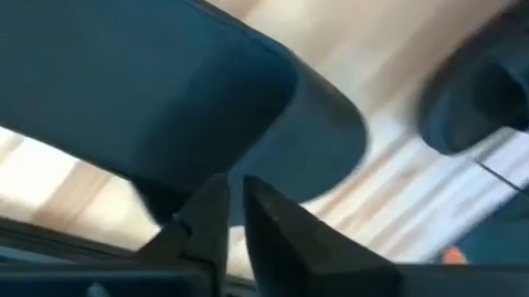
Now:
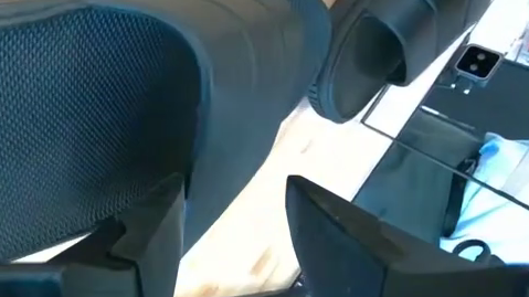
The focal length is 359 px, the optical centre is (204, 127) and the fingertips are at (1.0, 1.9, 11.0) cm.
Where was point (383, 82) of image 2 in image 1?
[499, 125]
